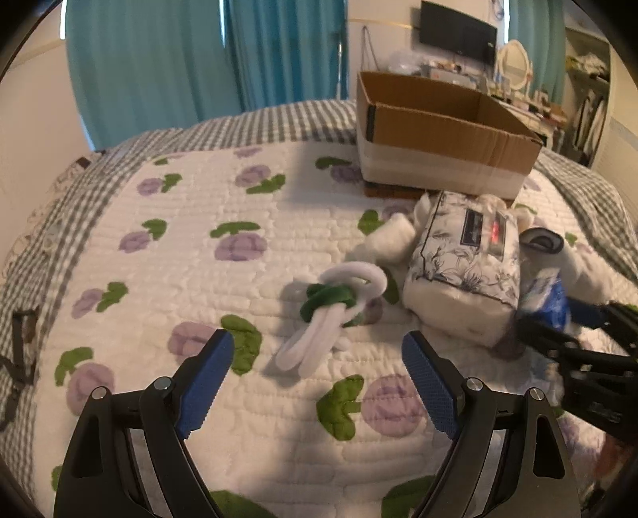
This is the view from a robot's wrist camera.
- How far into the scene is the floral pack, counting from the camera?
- 142 mm
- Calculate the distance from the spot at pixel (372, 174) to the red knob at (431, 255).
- This image doesn't seem to have a red knob in it.
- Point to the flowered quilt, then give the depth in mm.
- (199, 259), 220 mm
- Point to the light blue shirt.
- I can't answer that: there isn't a light blue shirt in the photo.
